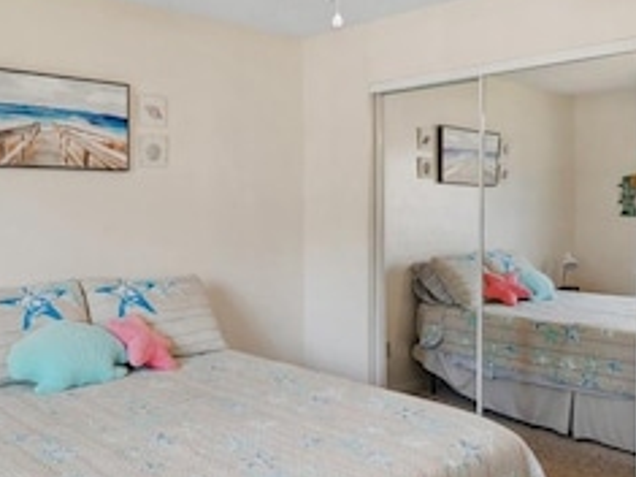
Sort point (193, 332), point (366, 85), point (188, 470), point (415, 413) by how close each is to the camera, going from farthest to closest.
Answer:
point (366, 85), point (193, 332), point (415, 413), point (188, 470)

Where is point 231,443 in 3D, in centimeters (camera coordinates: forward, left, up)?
(200, 26, -58)

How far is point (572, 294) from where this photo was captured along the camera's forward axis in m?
3.24

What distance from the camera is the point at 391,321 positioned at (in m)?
3.95

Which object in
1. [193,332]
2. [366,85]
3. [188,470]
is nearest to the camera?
[188,470]

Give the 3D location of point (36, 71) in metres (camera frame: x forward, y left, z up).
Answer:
(3.05, 1.30, 0.78)

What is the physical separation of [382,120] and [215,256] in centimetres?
123

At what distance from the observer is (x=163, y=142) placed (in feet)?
11.6

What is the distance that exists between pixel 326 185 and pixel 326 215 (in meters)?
0.18

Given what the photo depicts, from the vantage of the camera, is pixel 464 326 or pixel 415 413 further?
pixel 464 326

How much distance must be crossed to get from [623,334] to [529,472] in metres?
1.16

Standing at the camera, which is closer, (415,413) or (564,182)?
(415,413)

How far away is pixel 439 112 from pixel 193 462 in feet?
7.84

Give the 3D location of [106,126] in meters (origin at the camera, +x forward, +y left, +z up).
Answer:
(3.30, 1.05, 0.56)

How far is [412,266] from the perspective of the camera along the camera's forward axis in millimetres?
3851

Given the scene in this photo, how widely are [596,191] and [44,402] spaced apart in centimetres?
245

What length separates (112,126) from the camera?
332 centimetres

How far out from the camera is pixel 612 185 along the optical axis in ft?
9.97

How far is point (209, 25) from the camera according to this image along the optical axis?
12.2 feet

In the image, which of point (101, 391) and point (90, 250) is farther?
point (90, 250)

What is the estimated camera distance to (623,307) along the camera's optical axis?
3003mm

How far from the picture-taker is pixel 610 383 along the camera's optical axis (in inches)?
123

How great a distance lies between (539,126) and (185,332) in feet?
6.31
